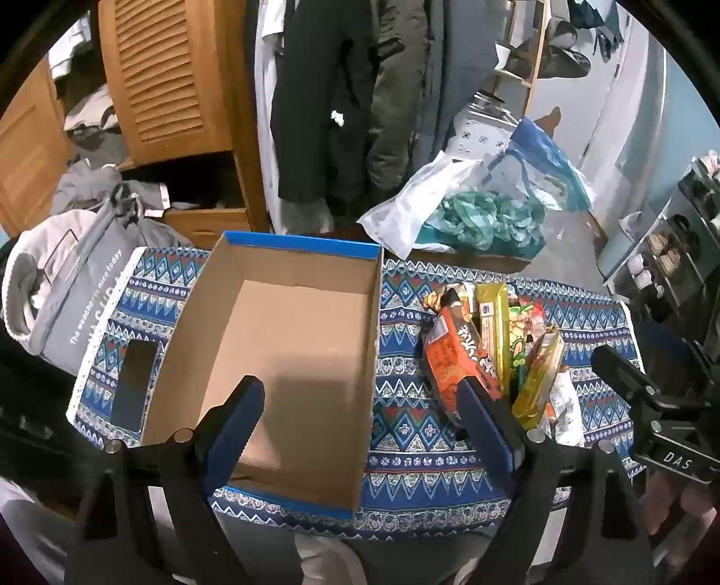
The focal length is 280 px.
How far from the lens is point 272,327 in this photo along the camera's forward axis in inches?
15.51

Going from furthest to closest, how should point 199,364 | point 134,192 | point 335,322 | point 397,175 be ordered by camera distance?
point 134,192, point 397,175, point 335,322, point 199,364

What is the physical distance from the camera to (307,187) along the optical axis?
0.56 metres

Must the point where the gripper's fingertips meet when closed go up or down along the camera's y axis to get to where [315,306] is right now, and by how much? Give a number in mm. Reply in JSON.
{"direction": "up", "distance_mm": 29}

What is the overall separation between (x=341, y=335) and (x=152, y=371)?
0.32 meters

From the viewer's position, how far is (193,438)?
2.51 inches

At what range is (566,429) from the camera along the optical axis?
28.4cm

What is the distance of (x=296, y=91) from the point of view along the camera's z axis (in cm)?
41.4

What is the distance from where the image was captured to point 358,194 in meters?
0.60

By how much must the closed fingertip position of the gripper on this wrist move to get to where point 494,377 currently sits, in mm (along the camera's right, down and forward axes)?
(152, 48, 143)

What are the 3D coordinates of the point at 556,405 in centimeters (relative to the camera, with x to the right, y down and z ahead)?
(29.5, 15.3, 31.4)

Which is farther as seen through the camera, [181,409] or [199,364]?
[199,364]

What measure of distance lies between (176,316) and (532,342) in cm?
59.6

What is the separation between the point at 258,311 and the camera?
0.41m

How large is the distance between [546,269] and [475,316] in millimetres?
955

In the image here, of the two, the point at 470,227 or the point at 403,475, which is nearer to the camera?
the point at 403,475

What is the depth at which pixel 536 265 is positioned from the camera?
1.02m

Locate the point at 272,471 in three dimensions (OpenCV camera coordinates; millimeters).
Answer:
(-106, 207, 282)

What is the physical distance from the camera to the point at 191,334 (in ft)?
0.97

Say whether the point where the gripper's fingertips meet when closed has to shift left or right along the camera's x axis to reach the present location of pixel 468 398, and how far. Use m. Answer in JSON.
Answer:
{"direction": "right", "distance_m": 0.042}

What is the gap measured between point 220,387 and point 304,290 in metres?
0.20

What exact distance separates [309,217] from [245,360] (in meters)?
0.56

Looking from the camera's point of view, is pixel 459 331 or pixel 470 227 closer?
pixel 459 331

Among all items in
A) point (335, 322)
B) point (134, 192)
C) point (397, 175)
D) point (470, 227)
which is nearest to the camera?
point (335, 322)

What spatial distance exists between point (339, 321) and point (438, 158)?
0.39 meters

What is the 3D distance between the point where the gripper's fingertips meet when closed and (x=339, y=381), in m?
0.24

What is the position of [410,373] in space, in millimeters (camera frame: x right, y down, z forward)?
(68, 93, 351)
